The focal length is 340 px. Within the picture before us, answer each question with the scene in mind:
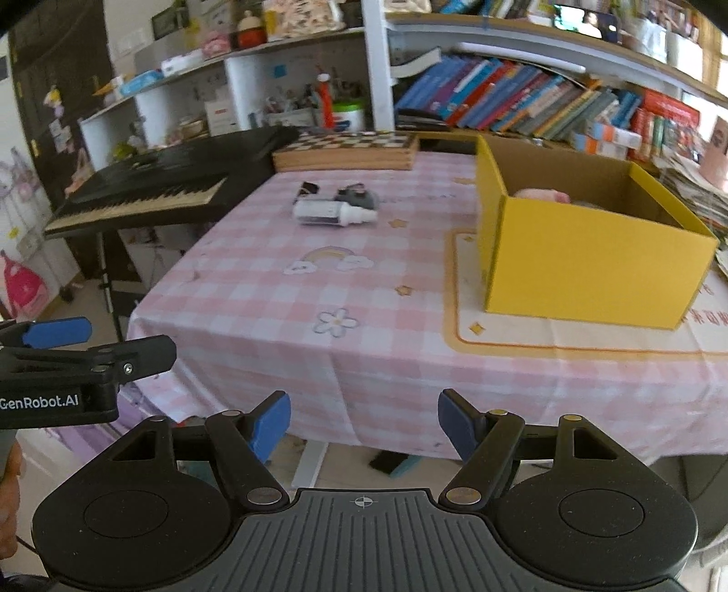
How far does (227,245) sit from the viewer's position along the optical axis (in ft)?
1.45

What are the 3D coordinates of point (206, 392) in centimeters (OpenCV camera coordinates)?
(-21.4, 10.4, 41.2)

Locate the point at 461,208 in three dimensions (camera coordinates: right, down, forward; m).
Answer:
(0.138, -0.154, 0.464)

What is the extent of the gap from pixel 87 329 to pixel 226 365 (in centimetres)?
17.7

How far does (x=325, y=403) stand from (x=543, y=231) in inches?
10.45

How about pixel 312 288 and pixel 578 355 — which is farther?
pixel 312 288

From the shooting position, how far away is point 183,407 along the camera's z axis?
0.45m

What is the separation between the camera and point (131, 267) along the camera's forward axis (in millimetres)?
1642

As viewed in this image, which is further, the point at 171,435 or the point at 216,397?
the point at 216,397

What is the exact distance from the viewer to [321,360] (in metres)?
0.30

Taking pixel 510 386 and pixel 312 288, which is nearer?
pixel 510 386

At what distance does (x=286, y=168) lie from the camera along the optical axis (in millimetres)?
646

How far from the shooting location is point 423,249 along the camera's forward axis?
38.9 cm

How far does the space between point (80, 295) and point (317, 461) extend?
2.08 m

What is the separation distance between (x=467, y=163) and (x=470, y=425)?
0.64 meters

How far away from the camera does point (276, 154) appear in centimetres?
63.3

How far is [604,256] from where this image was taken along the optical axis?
231mm
